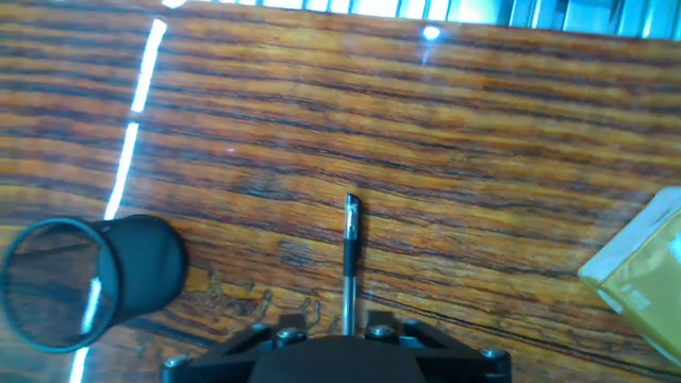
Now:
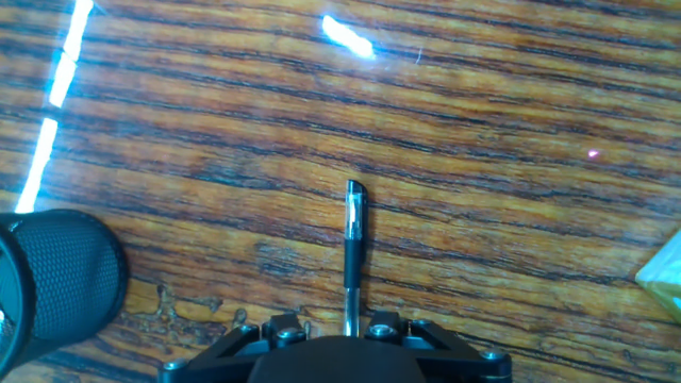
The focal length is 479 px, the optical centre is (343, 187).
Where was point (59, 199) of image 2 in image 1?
[139, 207]
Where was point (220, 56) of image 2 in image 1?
[254, 100]
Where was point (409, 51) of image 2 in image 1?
[396, 93]
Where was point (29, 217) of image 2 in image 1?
[117, 222]
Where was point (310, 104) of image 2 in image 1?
[319, 135]
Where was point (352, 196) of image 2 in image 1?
[350, 206]
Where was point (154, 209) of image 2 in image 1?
[206, 214]
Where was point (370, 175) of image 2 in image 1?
[365, 189]
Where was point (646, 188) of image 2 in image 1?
[590, 201]
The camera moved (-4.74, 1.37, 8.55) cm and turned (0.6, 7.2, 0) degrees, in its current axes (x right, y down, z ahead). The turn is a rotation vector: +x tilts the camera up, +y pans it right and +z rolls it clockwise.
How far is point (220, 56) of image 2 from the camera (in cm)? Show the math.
Match in image 1: (254, 100)
Lens distortion: small
With the camera's turn undone = (254, 100) rotated by (-0.6, -7.2, 0) degrees = (190, 102)
Disparity in y = 102 - 56 = 46 px
Pixels from centre = 102 - 187 = -85 px
Depth = (focal length * move down - pixels from centre * move ahead) / disparity = (479 * 1.37 - (-85) * 8.55) / 46 = (656.23 - (-726.75)) / 46 = 1382.98 / 46 = 30.1 cm
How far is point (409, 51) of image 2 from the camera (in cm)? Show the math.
Match in image 1: (396, 93)
Lens distortion: small
With the camera's turn undone = (396, 93) rotated by (-0.6, -7.2, 0) degrees = (336, 99)
Disparity in x = 336 - 409 = -73 px
Pixels from centre = 336 - 343 = -7 px
Depth = (focal length * move right - pixels from centre * move ahead) / disparity = (479 * (-4.74) - (-7) * 8.55) / (-73) = (-2270.46 - (-59.85)) / (-73) = -2210.61 / (-73) = 30.3 cm
